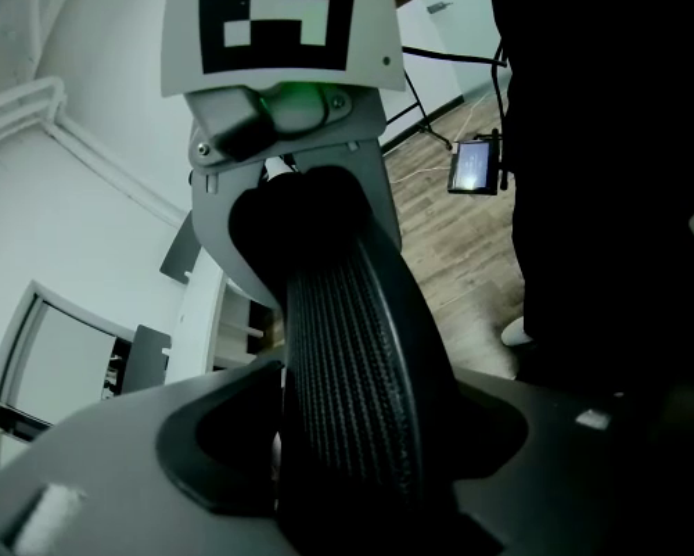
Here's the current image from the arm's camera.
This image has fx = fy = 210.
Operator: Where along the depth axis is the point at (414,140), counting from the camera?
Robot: ~70.2in
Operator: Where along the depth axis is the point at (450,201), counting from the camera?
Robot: ~51.6in
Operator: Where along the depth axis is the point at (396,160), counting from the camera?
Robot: ~71.4in
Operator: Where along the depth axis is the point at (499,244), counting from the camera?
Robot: ~40.4in
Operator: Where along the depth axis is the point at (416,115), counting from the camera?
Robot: ~64.7in
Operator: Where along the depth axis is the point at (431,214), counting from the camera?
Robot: ~53.7in
